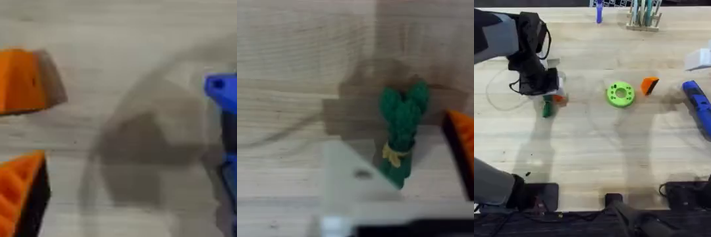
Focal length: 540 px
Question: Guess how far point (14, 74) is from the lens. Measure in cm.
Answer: Maybe 31.4 cm.

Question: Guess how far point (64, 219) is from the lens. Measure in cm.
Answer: Maybe 37.7 cm.

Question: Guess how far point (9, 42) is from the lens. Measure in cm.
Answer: Maybe 37.6 cm.

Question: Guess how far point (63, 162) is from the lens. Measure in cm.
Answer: Maybe 37.5 cm.

